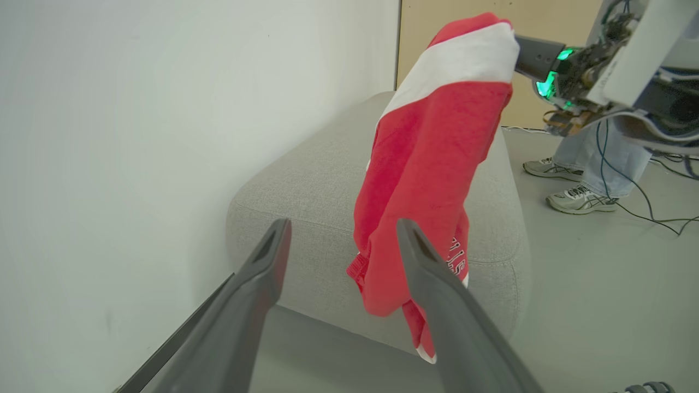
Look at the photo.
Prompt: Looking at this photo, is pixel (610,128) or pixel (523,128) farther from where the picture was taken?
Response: pixel (523,128)

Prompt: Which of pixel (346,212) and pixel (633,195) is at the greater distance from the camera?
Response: pixel (633,195)

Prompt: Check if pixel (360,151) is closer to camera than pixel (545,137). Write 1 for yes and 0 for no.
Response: 1

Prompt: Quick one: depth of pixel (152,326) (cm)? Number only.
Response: 51.9

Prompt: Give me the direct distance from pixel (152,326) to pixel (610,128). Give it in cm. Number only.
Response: 141.1

